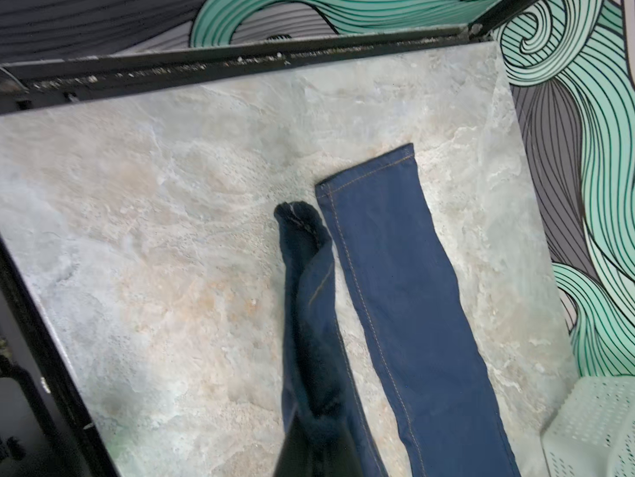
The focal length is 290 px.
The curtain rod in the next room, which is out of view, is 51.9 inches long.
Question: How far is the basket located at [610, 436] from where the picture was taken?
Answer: 45 centimetres

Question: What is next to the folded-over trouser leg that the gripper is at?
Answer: The other blue trouser leg lies flat to the right of it.

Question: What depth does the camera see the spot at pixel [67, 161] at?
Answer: 21 centimetres

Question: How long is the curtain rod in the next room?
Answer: 51.9 inches

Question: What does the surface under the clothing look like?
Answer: It is a flat, pale surface with a mottled, marble-like pattern in grey and beige.

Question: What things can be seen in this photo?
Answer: There is a pair of blue trousers, a marble-look tabletop, dark frame bars, part of a pale basket with holes, a wavy-patterned covering and a dark gripper.

